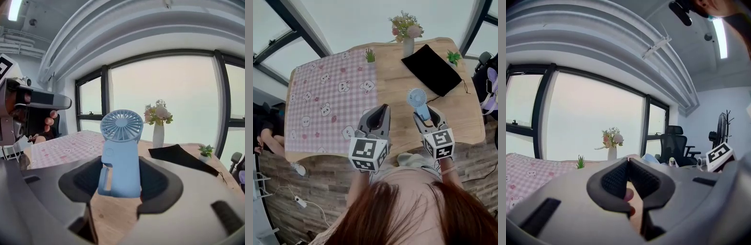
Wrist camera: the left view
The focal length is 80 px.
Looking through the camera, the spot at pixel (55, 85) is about 164.8 centimetres away.
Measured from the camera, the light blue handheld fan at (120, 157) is 8.8 centimetres away.
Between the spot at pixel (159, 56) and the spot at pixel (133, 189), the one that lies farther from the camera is the spot at pixel (159, 56).
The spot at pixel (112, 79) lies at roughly 117.5 centimetres from the camera.
